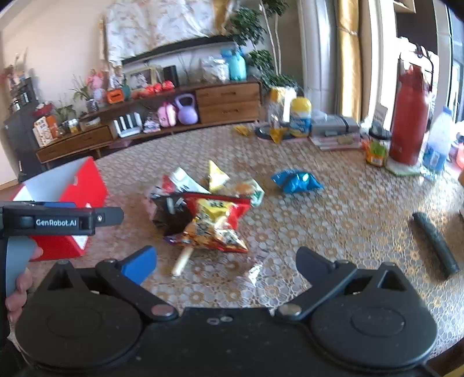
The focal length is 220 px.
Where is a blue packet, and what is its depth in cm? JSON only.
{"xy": [295, 181], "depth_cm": 37.0}
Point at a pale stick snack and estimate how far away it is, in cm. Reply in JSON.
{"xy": [181, 262], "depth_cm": 29.3}
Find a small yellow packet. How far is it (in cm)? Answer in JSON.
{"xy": [216, 174], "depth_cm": 41.9}
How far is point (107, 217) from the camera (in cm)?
19.5
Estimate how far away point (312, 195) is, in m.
0.39
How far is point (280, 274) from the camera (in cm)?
27.0
